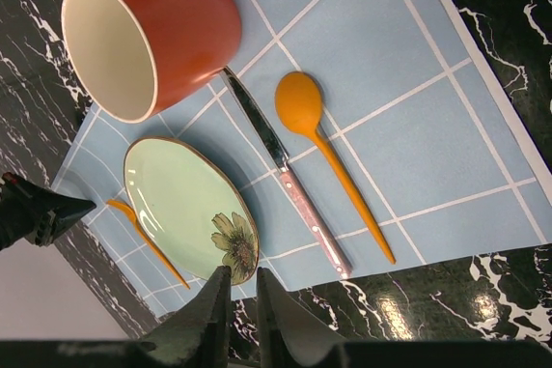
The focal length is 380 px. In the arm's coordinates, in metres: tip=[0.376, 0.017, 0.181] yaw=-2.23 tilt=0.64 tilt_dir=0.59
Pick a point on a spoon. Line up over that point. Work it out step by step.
Spoon: at (297, 93)
Where the gripper would land: (389, 121)
Offset right in the image ≈ -0.066 m
Offset up in the image ≈ 0.008 m
Image right, in the arm's axes = (cos(yaw), sin(yaw)) = (cos(-2.23), sin(-2.23)) = (-0.612, -0.790)
Image up, in the arm's axes = (-sin(yaw), cos(yaw)) = (0.790, -0.612)
Move = offset right * image right + offset up * image up = -0.066 * (-0.612, -0.790) + 0.008 * (0.790, -0.612) = (0.047, 0.047) m
Goal = tip + move = (0.376, 0.017) + (0.047, 0.047) = (0.423, 0.064) m
Distance to move = sqrt(0.047^2 + 0.047^2) = 0.066 m
Lined up already (within 0.02 m)? 0.066 >= 0.02, so no
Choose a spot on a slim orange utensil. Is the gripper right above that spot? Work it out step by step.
Slim orange utensil: at (120, 204)
Where the gripper would land: (389, 121)
Offset right in the image ≈ -0.348 m
Offset up in the image ≈ -0.214 m
Image right, in the arm's axes = (cos(yaw), sin(yaw)) = (cos(-2.23), sin(-2.23)) = (-0.612, -0.790)
Image up, in the arm's axes = (-sin(yaw), cos(yaw)) = (0.790, -0.612)
Move = offset right * image right + offset up * image up = -0.348 * (-0.612, -0.790) + (-0.214) * (0.790, -0.612) = (0.044, 0.406) m
Goal = tip + move = (0.376, 0.017) + (0.044, 0.406) = (0.420, 0.423) m
Distance to move = sqrt(0.044^2 + 0.406^2) = 0.408 m
Lined up (within 0.02 m)? 0.408 >= 0.02, so no
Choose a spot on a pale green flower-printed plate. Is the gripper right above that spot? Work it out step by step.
Pale green flower-printed plate: at (192, 212)
Where the gripper would land: (389, 121)
Offset right in the image ≈ -0.197 m
Offset up in the image ≈ -0.162 m
Image right, in the arm's axes = (cos(yaw), sin(yaw)) = (cos(-2.23), sin(-2.23)) = (-0.612, -0.790)
Image up, in the arm's axes = (-sin(yaw), cos(yaw)) = (0.790, -0.612)
Move = offset right * image right + offset up * image up = -0.197 * (-0.612, -0.790) + (-0.162) * (0.790, -0.612) = (-0.007, 0.255) m
Goal = tip + move = (0.376, 0.017) + (-0.007, 0.255) = (0.369, 0.272) m
Distance to move = sqrt((-0.007)^2 + 0.255^2) = 0.255 m
Lined up (within 0.02 m)? 0.255 >= 0.02, so no
